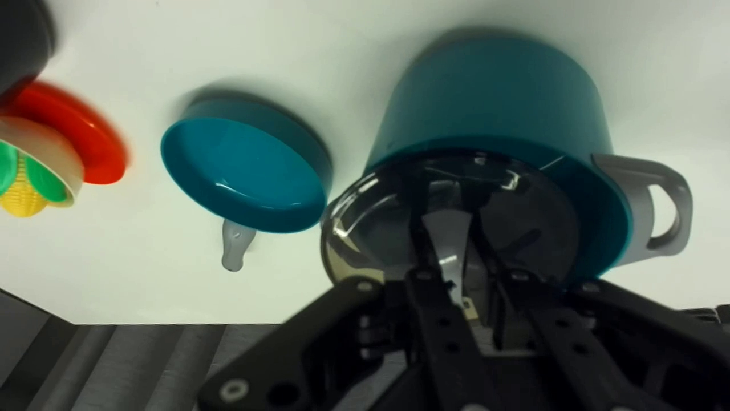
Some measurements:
Along the camera's viewing axis, the point at (411, 212) is 17 cm out.
The point at (456, 309) sits 10 cm from the camera.
Seen from the camera, the point at (151, 72) lies at a depth of 26 cm.
A straight line from the point at (0, 383) to the point at (456, 309) would be 313 cm long.
The distance from the camera to the point at (165, 150) comes out to 28 cm.
The range from the camera to the point at (470, 371) is 8 cm.
Between the point at (0, 383) and the point at (90, 262), the greater distance from the camera belongs to the point at (0, 383).
